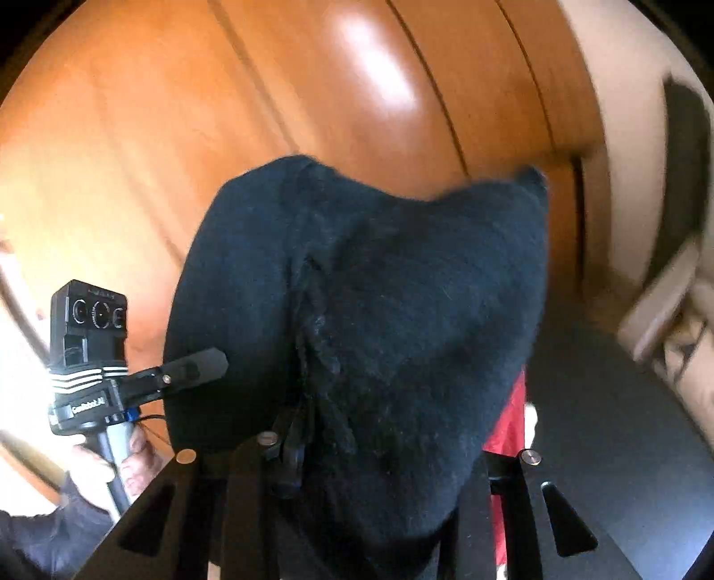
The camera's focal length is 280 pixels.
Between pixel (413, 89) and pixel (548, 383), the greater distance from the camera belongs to pixel (413, 89).
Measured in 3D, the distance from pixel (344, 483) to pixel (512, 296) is 3.6 inches.
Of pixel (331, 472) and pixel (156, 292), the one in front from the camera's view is pixel (331, 472).
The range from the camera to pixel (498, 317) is 3.7 inches.
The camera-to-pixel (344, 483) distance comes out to 2.7 inches.
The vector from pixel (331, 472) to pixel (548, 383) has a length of 14.1 inches.
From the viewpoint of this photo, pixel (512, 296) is 3.9 inches away.
